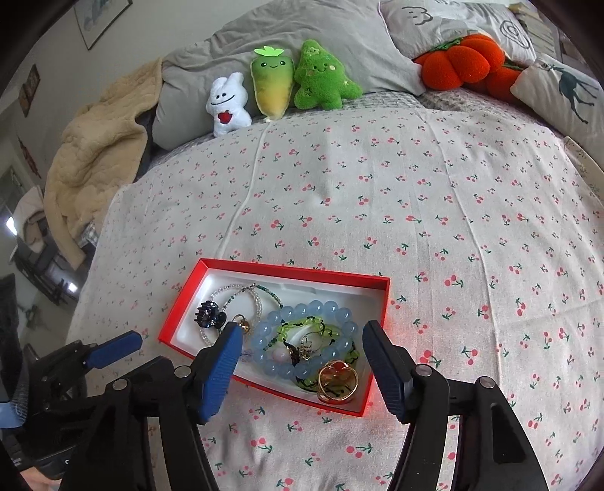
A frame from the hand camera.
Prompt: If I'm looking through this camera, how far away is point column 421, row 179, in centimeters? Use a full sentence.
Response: In camera coordinates, point column 421, row 179 has a depth of 26.4 centimeters.

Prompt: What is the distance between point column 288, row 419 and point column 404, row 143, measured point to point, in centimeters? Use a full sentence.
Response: In the real scene, point column 288, row 419 and point column 404, row 143 are separated by 36.6 centimeters, point to point.

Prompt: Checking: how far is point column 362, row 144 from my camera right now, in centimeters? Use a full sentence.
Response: Point column 362, row 144 appears at a camera distance of 30.5 centimeters.

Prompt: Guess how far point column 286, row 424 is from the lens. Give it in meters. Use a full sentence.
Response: In this image, the depth of point column 286, row 424 is roughly 0.153 meters.

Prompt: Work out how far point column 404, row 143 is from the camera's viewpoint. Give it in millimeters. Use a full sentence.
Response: The depth of point column 404, row 143 is 285 millimeters.

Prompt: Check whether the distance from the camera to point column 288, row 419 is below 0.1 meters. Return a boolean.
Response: false

